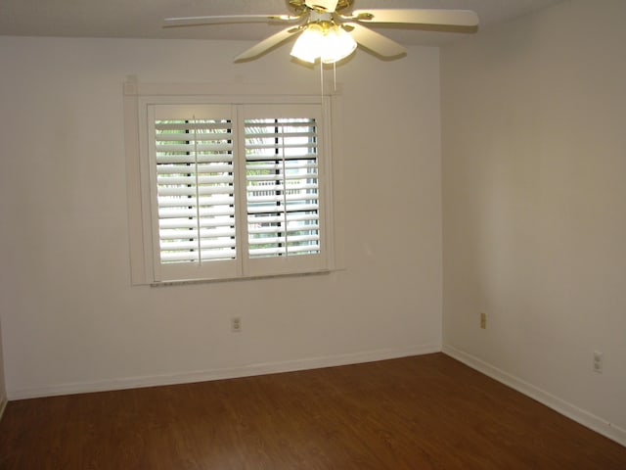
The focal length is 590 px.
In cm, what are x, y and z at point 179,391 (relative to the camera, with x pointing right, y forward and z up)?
(-93, 408, -108)

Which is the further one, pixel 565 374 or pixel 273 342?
pixel 273 342

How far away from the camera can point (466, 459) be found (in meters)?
3.02

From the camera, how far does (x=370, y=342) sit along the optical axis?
4.62 meters

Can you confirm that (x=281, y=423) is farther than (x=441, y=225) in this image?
No

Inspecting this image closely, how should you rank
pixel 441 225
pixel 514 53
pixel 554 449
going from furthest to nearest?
pixel 441 225, pixel 514 53, pixel 554 449

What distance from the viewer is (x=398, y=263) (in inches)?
183

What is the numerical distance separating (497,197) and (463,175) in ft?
1.46

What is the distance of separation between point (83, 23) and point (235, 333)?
2.29 metres

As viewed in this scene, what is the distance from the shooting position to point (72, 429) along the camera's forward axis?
3.48 m

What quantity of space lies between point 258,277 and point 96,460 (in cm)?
168

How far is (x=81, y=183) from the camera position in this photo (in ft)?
13.0

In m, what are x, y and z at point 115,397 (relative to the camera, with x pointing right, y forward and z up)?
(-1.34, 3.98, -1.10)

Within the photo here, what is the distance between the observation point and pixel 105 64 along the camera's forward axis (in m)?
3.95

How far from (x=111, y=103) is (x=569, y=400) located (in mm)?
3475

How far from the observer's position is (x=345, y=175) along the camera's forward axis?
4.45 meters

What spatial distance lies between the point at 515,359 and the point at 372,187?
63.7 inches

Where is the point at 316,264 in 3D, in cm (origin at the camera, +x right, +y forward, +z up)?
(3, 441, -22)

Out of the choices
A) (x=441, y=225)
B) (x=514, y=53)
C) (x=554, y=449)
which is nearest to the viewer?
(x=554, y=449)

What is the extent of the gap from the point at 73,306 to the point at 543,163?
10.5 ft

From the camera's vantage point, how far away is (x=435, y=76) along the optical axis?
460 centimetres

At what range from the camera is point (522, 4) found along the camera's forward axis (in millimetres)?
3379

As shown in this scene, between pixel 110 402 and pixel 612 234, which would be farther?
pixel 110 402
